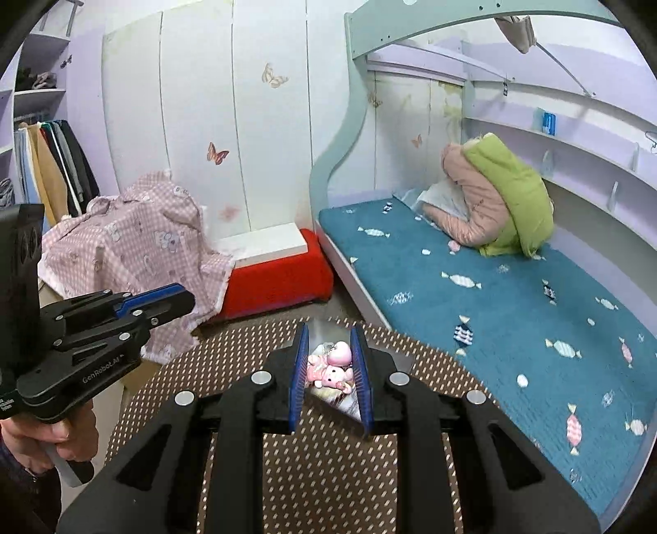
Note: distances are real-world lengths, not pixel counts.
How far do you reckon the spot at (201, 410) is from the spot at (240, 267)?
Measured point to point, the spot at (201, 410) and the spot at (240, 267) are 1.22 m apart.
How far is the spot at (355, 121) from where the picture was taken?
Looking through the camera, the spot at (355, 121) is about 1.28 m away.
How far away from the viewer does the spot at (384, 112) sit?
Relative to the camera, the spot at (384, 112) sits at a depth of 1.30 m.
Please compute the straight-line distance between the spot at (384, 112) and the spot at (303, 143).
Going straight from the spot at (384, 112) to the spot at (303, 143) covers 0.53 m.
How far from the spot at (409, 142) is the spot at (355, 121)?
The straight-line distance between the spot at (355, 121) and the spot at (409, 142) is 0.40 m.
